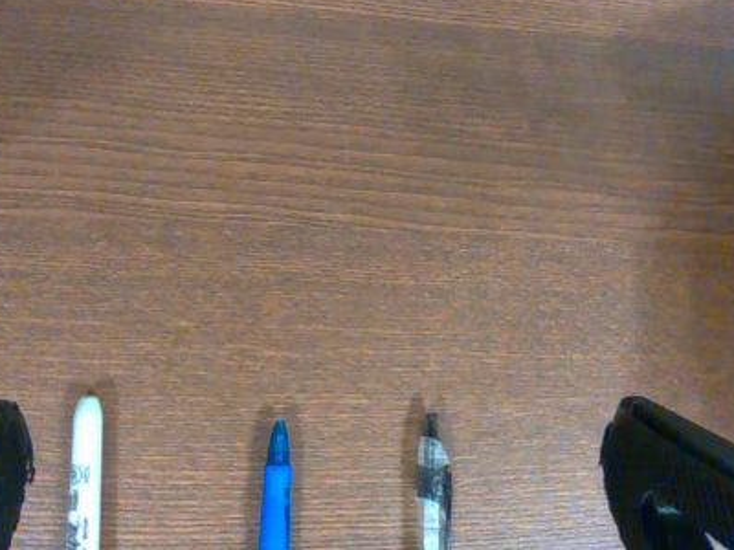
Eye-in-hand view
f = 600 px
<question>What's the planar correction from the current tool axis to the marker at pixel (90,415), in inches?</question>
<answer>To center the marker at pixel (90,415) on the tool axis, the gripper moves 3.6 in to the left and 3.8 in down.</answer>
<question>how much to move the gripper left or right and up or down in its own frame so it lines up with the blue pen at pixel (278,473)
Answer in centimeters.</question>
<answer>The alignment correction needed for the blue pen at pixel (278,473) in gripper coordinates is 1.9 cm to the left and 11.8 cm down.</answer>
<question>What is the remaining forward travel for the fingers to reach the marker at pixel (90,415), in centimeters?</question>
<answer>10.4 cm.</answer>
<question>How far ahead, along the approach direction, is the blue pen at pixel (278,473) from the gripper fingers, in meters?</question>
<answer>0.093 m or so.</answer>
